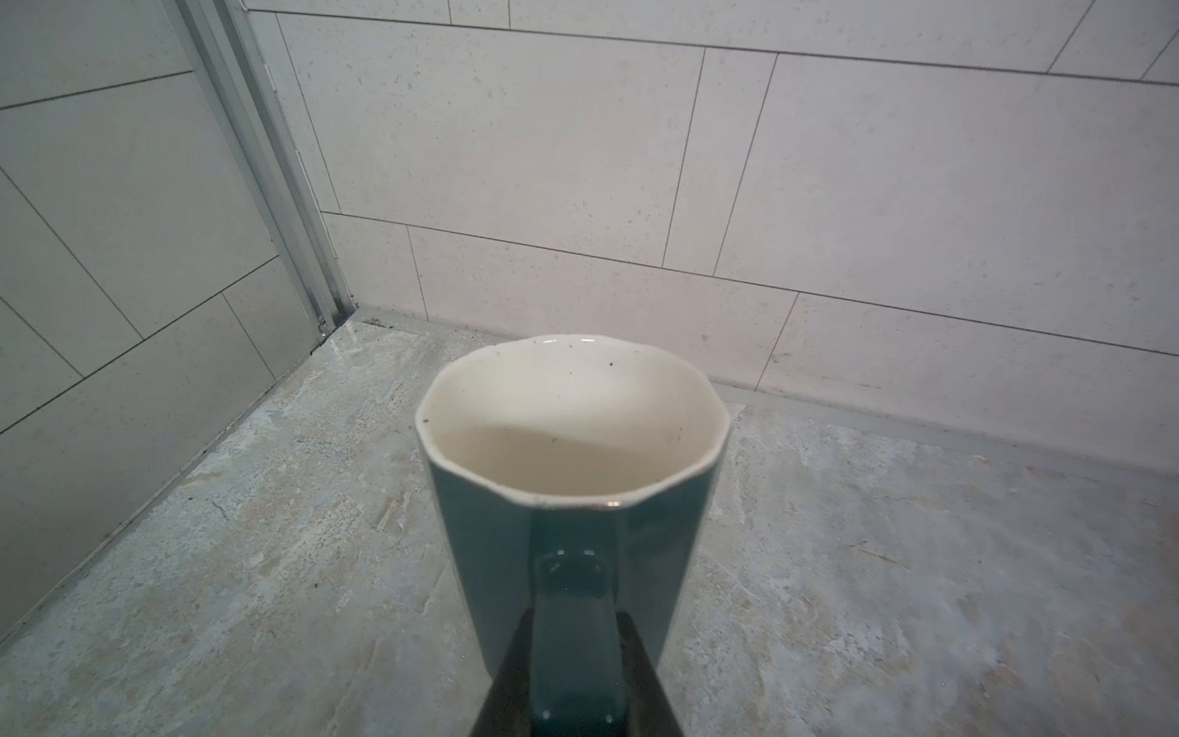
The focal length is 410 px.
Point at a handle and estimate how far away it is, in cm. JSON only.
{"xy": [575, 671], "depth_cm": 6.5}
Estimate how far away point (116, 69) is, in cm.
23.8
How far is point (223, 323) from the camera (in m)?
0.32
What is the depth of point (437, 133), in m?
0.29
